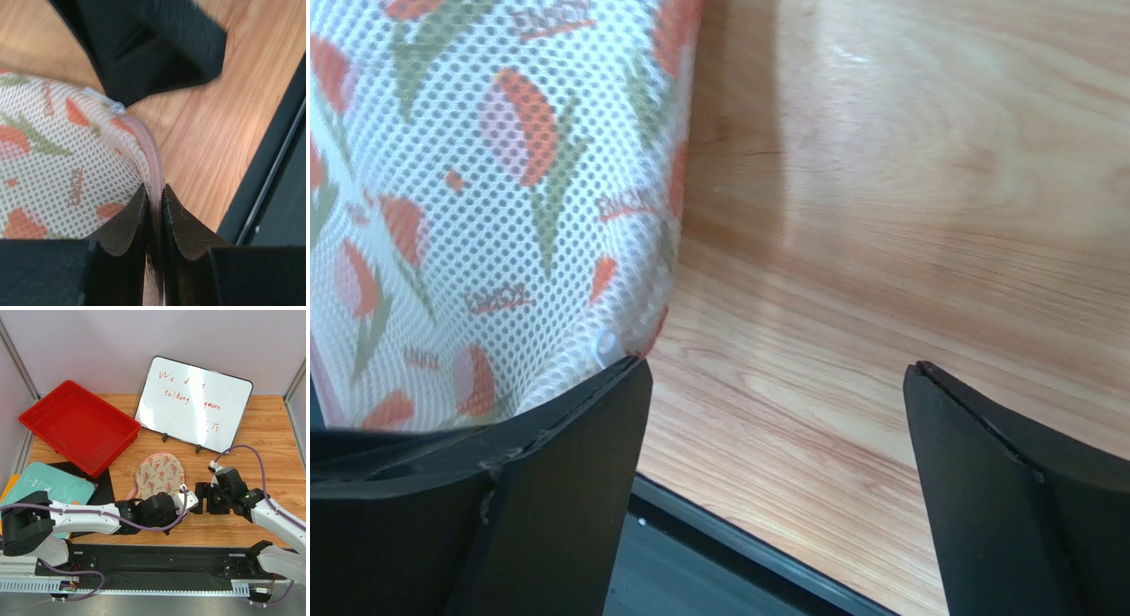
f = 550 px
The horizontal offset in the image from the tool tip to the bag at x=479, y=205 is 8.2 cm left.
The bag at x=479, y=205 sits 15.4 cm from the camera.
